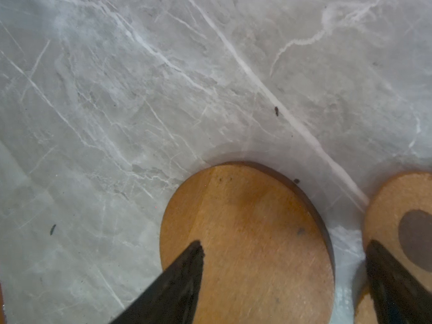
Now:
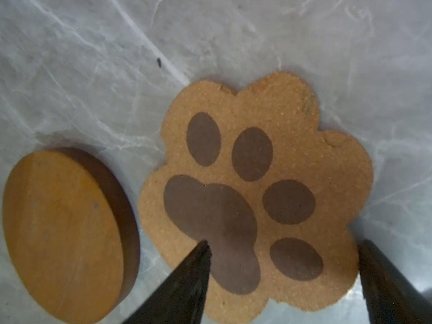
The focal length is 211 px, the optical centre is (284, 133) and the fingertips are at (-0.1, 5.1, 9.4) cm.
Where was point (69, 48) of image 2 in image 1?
[176, 89]
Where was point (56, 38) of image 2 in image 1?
[163, 78]
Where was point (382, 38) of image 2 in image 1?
out of view
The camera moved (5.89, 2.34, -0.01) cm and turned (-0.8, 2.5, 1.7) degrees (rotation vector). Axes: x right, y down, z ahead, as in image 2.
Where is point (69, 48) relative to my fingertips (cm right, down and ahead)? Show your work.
Same point in image 1: (176, 89)
Lens distortion: small
Corrected for the turn = (176, 89) rotated by (0.8, -2.5, -1.7) degrees = (162, 88)
Shift in x = 162 - 69 = 93 px
Pixels from centre = 162 - 284 = -122 px
Depth = (focal length * move right - pixels from centre * move ahead) / shift = (211 * 5.89 - (-122) * (-0.01)) / 93 = (1242.79 - 1.22) / 93 = 1241.57 / 93 = 13.4 cm
Right of the camera ~ -13.7 cm
Down from the camera ~ -5.1 cm
From the fingertips = (right, down, depth) - fingertips = (-13.7, -5.1, 13.4) - (-0.1, 5.1, 9.4) = (-13.6, -10.2, 4.0) cm
Between the fingers? no
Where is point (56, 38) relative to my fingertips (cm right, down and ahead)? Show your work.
Same point in image 1: (163, 78)
Lens distortion: small
Corrected for the turn = (163, 78) rotated by (0.8, -2.5, -1.7) degrees = (148, 77)
Shift in x = 148 - 56 = 92 px
Pixels from centre = 148 - 284 = -136 px
Depth = (focal length * move right - pixels from centre * move ahead) / shift = (211 * 5.89 - (-136) * (-0.01)) / 92 = (1242.79 - 1.36) / 92 = 1241.43 / 92 = 13.5 cm
Right of the camera ~ -14.7 cm
Down from the camera ~ -5.7 cm
From the fingertips = (right, down, depth) - fingertips = (-14.7, -5.7, 13.5) - (-0.1, 5.1, 9.4) = (-14.6, -10.8, 4.1) cm
Between the fingers? no
